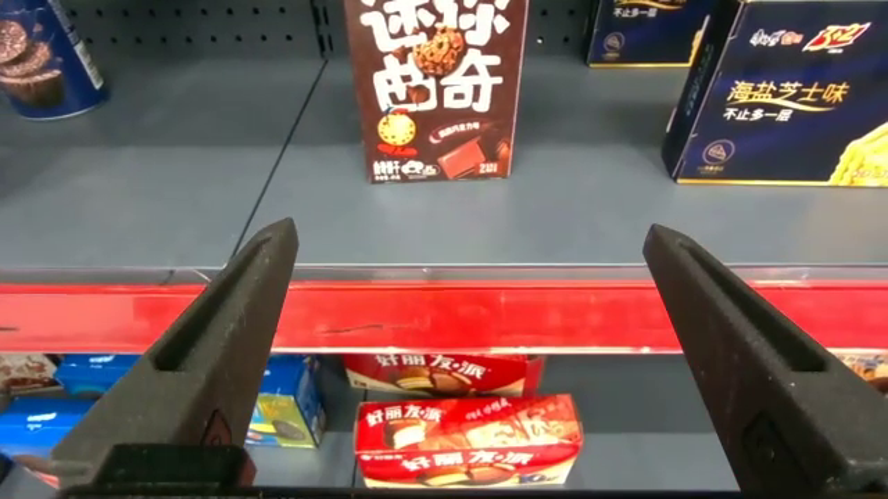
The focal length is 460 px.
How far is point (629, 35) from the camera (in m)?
0.407
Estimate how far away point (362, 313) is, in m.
0.240
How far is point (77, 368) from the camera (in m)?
0.512
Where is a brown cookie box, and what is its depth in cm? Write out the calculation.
Pixel: (437, 85)
Edges: (355, 91), (519, 91)
Span in the image = 519 - 355 = 164 px
True span ≈ 9.1 cm
Distance from the camera = focal length × true span / span in the image = 460 × 9.1 / 164 = 25.5 cm
